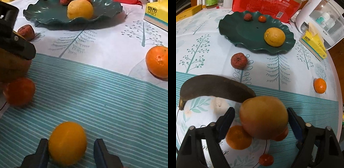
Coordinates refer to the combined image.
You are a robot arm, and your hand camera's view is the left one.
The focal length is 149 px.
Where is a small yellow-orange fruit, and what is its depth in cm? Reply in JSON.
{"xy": [67, 143], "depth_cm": 10.5}
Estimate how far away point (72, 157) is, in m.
0.104
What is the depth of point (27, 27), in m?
0.234
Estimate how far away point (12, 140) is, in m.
0.138
